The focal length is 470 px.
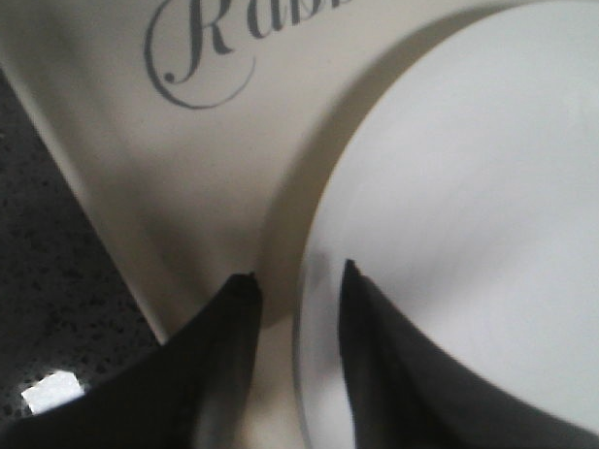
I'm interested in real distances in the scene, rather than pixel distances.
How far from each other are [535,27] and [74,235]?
0.458 ft

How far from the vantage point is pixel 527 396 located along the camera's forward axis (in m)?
0.16

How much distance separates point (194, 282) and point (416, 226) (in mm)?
67

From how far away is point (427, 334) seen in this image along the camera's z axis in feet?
0.48

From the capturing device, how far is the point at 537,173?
15.6cm

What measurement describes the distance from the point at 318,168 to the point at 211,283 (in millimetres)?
44

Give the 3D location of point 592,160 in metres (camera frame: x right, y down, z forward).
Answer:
(0.100, -0.022, 0.162)

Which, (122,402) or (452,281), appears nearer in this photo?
(122,402)

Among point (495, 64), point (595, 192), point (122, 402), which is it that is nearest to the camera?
point (122, 402)

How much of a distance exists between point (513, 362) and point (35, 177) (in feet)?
0.50

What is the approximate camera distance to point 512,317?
157mm

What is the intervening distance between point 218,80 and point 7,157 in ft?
0.18

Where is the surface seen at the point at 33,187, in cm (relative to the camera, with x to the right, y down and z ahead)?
(-6.6, -0.9, 12.0)

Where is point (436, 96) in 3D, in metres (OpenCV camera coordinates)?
(0.039, -0.037, 0.135)

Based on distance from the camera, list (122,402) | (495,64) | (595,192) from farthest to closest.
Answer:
1. (595,192)
2. (495,64)
3. (122,402)

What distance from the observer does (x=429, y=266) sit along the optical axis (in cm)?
14.7

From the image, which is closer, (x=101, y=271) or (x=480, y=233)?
(x=101, y=271)

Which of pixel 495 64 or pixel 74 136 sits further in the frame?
pixel 495 64

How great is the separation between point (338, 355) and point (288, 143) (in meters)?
0.06

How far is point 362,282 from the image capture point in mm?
117

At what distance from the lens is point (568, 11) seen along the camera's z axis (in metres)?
0.14

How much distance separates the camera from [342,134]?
13.8cm

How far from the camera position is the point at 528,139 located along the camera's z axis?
15.4 cm
